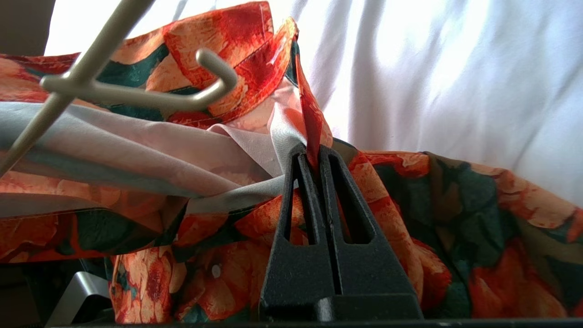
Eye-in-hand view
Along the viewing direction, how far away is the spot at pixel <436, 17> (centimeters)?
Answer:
About 18.5 centimeters.
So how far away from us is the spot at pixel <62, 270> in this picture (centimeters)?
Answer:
About 52.3 centimeters.
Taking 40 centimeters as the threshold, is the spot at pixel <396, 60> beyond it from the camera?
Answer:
No.
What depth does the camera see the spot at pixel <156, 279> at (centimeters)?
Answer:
About 33.6 centimeters.
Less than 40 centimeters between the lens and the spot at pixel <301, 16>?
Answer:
Yes.
